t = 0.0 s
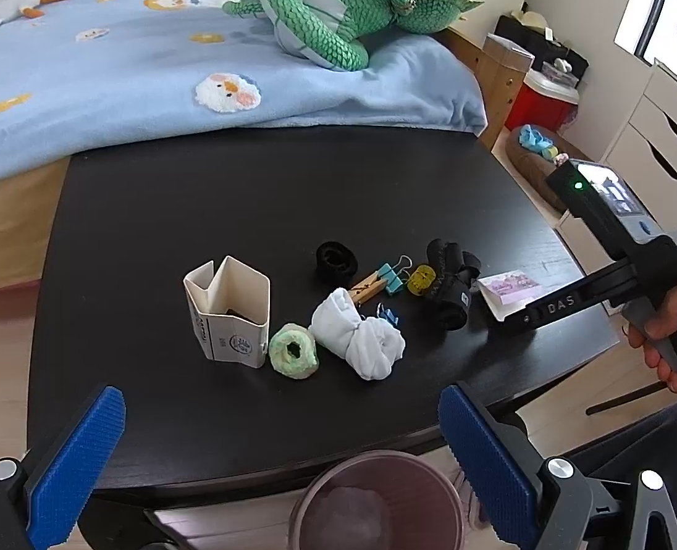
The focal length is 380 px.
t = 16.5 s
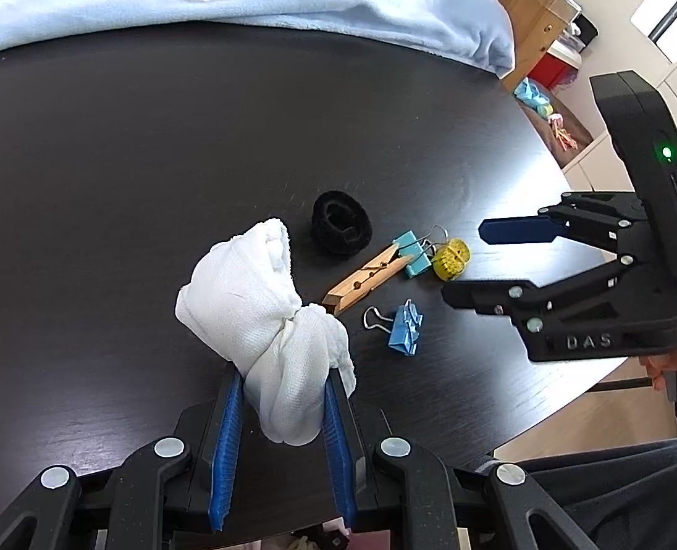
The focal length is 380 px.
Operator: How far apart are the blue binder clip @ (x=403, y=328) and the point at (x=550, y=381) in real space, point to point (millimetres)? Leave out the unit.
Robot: 140
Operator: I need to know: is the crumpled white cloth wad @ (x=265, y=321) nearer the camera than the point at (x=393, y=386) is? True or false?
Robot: true
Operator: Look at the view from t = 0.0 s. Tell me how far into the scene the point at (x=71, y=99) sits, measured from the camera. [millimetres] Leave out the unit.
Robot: 362
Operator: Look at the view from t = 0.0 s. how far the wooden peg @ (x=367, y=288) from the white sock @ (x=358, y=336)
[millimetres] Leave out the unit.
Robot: 63
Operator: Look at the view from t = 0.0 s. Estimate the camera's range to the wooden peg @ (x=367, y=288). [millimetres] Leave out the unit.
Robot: 314
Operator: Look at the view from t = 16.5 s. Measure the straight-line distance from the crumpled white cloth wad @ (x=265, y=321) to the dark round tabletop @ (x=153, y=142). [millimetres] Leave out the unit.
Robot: 167
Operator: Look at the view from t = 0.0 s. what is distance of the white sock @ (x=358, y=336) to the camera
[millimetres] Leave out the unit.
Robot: 260
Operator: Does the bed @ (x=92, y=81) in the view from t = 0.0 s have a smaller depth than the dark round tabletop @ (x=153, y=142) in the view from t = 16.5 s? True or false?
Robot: false
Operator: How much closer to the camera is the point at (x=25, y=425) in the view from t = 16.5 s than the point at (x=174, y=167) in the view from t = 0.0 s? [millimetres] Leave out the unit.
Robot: 258
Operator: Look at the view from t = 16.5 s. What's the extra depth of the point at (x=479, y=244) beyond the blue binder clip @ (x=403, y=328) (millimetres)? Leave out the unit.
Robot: 64
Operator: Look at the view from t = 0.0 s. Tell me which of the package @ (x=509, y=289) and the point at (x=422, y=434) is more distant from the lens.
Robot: package @ (x=509, y=289)
